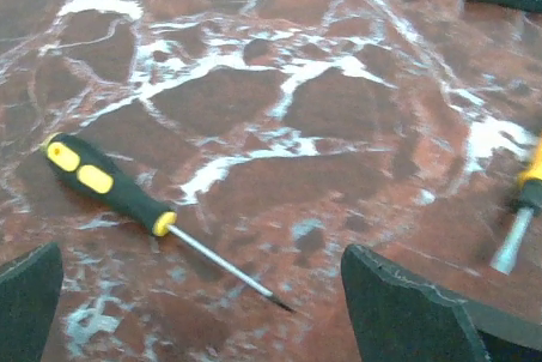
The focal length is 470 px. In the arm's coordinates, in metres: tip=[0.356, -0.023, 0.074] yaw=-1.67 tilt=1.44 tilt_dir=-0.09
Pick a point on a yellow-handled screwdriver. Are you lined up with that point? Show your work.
Yellow-handled screwdriver: at (79, 164)
Where the gripper would land if lowered vertically: (194, 329)
Offset right in the image ≈ -0.060 m
Offset up in the image ≈ 0.080 m
Image right, in the arm's axes = (cos(yaw), sin(yaw)) = (cos(-1.67), sin(-1.67)) = (-0.099, -0.995)
Image up, in the arm's axes = (-sin(yaw), cos(yaw)) = (0.995, -0.099)
Move = offset right * image right + offset up * image up = -0.060 * (-0.099, -0.995) + 0.080 * (0.995, -0.099) = (0.086, 0.052) m
Target = tip + move = (0.356, -0.023) + (0.086, 0.052) = (0.442, 0.029) m
Length of the move = sqrt(0.086^2 + 0.052^2) = 0.100 m
Lined up (within 0.02 m)? 0.100 >= 0.02, so no
